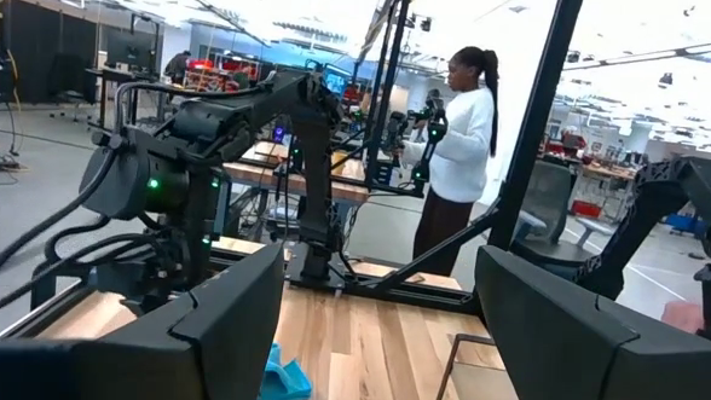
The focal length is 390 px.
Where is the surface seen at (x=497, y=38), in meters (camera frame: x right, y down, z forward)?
(1.708, -1.947, 4.678)

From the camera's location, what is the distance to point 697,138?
175.07 inches

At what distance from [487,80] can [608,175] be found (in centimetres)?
359.3

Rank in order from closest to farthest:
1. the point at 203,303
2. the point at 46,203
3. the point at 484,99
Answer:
the point at 203,303 < the point at 484,99 < the point at 46,203

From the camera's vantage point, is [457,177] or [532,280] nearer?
[532,280]

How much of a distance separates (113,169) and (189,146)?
0.224 ft

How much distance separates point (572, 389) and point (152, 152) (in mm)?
364

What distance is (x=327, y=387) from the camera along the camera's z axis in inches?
21.93

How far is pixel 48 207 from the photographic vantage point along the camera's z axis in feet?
9.72

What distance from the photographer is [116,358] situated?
0.04 meters

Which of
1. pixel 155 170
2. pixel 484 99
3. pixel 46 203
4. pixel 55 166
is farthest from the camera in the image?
pixel 55 166

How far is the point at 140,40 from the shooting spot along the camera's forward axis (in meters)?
5.03

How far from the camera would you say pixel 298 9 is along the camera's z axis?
4.82 meters

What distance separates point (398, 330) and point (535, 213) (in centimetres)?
230.3

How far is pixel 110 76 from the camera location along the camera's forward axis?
5143mm

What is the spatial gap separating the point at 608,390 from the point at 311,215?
28.55 inches

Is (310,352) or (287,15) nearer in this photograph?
(310,352)

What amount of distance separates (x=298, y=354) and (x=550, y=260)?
227.5cm

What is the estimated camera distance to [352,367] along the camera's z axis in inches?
23.99

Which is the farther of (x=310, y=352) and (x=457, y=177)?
(x=457, y=177)

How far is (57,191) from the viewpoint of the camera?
10.746 feet

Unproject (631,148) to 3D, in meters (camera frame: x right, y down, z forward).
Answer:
(3.324, -0.625, 4.688)

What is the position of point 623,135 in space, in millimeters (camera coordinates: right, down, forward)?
(3227, -772, 4694)
